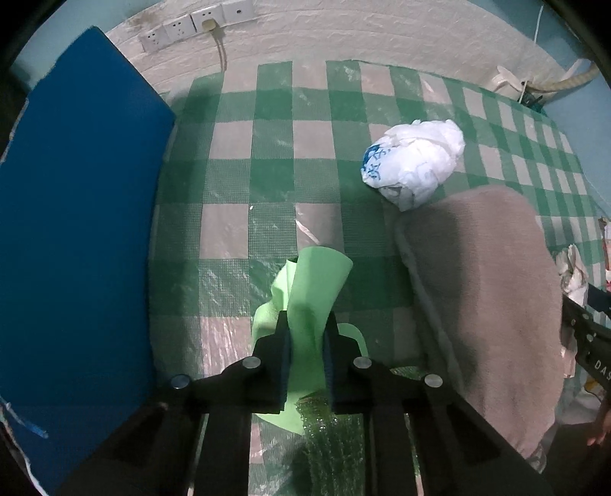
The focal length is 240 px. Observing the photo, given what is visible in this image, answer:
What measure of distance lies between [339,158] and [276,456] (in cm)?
20.9

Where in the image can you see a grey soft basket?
(485, 289)

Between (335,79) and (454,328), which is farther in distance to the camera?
(335,79)

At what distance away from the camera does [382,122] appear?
0.157 meters

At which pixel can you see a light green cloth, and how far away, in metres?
(316, 282), 0.112 metres

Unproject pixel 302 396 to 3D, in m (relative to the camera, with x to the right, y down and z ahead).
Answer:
(-0.001, 0.072, 0.106)

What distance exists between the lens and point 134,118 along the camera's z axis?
0.096 meters

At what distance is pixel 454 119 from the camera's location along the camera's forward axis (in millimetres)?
157

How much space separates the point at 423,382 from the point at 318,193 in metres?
0.123

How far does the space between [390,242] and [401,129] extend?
0.073 metres

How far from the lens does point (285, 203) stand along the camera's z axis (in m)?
0.145

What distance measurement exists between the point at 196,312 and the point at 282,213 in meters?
0.080

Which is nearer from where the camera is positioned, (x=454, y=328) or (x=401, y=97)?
(x=454, y=328)

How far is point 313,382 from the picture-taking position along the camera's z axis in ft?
0.346

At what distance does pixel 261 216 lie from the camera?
0.465 feet

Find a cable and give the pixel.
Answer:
(208, 23)

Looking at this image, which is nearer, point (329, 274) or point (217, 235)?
point (329, 274)

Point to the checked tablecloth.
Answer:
[244, 183]

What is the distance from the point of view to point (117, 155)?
0.089 metres

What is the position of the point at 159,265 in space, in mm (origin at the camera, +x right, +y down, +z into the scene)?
(-89, 5, 124)

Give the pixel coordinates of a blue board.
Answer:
[76, 228]

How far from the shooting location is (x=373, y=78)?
0.506ft
